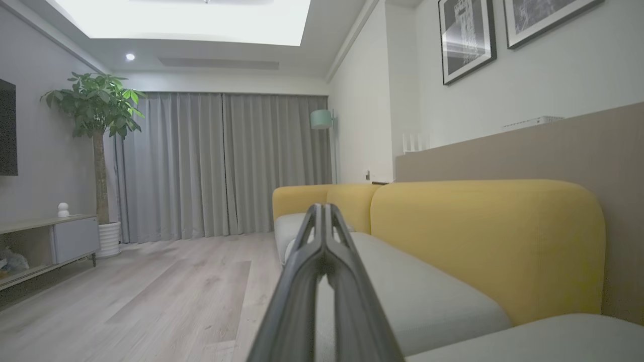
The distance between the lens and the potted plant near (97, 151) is 248.3 centimeters.
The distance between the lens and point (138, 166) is 316.4 centimeters.
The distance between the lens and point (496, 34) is 131.1 centimeters.
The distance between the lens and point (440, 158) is 145.7 centimeters.
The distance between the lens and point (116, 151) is 310.2 centimeters.
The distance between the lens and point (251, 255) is 239.6 centimeters.
